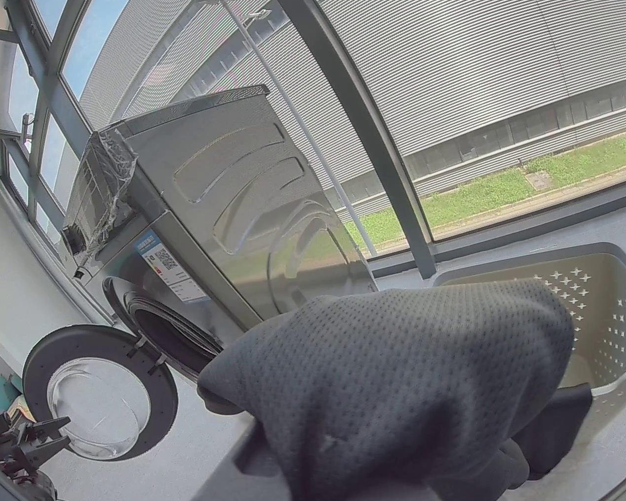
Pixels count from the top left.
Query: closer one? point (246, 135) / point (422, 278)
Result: point (246, 135)
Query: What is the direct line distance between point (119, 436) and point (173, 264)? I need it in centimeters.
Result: approximately 68.1 centimeters
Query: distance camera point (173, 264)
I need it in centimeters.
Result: approximately 28.1 centimeters
